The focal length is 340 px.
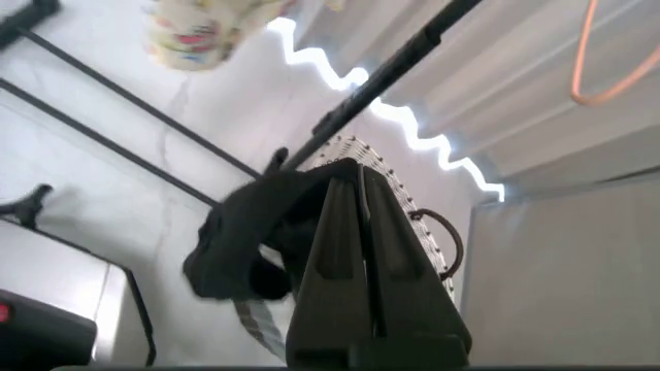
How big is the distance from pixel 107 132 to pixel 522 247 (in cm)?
137.0

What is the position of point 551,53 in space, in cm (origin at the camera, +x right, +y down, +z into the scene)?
(71.0, -41.4, 103.3)

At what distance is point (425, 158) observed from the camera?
1.37 m

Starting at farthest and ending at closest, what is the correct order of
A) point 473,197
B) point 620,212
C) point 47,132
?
1. point 473,197
2. point 620,212
3. point 47,132

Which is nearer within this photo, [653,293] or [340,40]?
[653,293]

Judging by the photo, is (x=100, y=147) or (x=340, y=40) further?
(x=340, y=40)

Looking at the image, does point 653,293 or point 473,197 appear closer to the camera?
point 653,293

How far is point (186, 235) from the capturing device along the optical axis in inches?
34.26

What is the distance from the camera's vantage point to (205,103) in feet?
3.27

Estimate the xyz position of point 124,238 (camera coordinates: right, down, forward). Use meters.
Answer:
(-0.489, 0.131, 0.808)

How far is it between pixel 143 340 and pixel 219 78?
2.488 ft

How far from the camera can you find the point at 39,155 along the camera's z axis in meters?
0.78

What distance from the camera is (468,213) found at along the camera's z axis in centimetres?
141.0

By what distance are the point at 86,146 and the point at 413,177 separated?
42.02 inches

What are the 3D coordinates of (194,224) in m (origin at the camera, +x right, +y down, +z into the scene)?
(-0.349, 0.105, 0.889)

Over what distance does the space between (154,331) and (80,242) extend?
0.27 m

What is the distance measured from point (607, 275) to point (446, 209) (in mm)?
551

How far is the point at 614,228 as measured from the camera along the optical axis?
100.1 centimetres

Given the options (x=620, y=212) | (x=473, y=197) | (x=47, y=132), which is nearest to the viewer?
(x=47, y=132)

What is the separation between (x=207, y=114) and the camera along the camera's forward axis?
0.99 meters

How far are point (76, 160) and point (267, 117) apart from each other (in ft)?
1.72

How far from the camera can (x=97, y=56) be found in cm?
89.0

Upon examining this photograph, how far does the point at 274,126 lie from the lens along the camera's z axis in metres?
1.08
